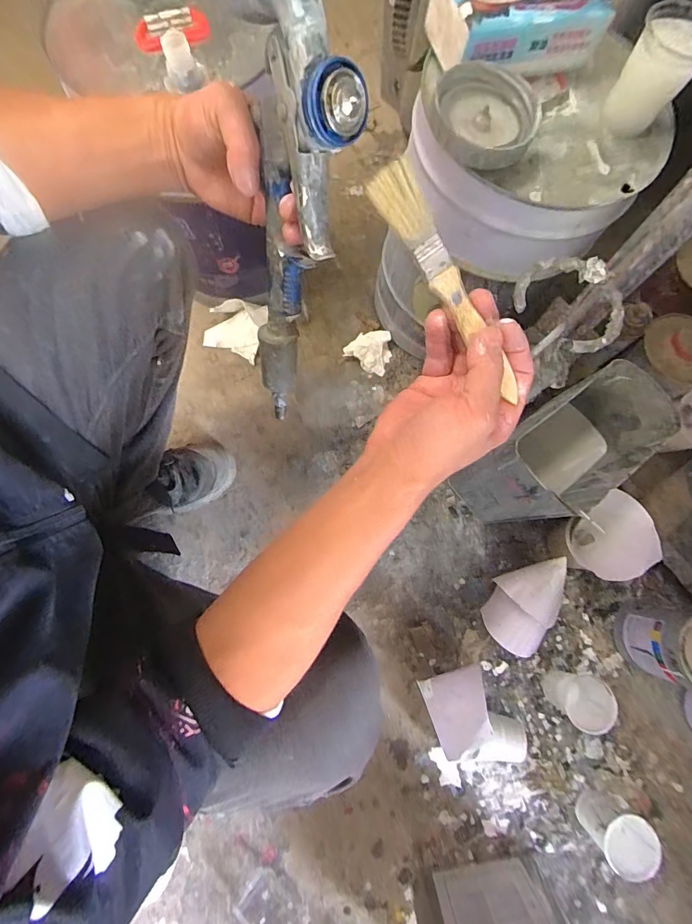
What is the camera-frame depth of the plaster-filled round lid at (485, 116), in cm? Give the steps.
Edges: (428, 115), (541, 115)
Physical size across the line of sight ≈ 10.8 cm
Size in pixels = 541 − 428 = 113 px
Focal length ≈ 420 px
Depth = focal length × physical size / size in pixels = 420 × 10.8 / 113 = 40.1 cm
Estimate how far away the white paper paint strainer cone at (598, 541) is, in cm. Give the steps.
Edges: (568, 566), (647, 510)
Physical size across the line of sight ≈ 13.9 cm
Size in pixels = √((647 − 568)² + (566 − 510)²) = 97 px
Depth = focal length × physical size / size in pixels = 420 × 13.9 / 97 = 60.2 cm
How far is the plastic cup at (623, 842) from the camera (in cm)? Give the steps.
Edges: (586, 789), (650, 880)
Physical size across the line of sight ≈ 14.9 cm
Size in pixels = √((650 − 586)² + (880 − 789)²) = 111 px
Depth = focal length × physical size / size in pixels = 420 × 14.9 / 111 = 56.4 cm
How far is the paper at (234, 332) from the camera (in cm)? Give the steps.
Edges: (266, 305), (250, 364)
Physical size across the line of sight ≈ 10.6 cm
Size in pixels = √((266 − 250)² + (364 − 305)²) = 61 px
Depth = focal length × physical size / size in pixels = 420 × 10.6 / 61 = 73.0 cm
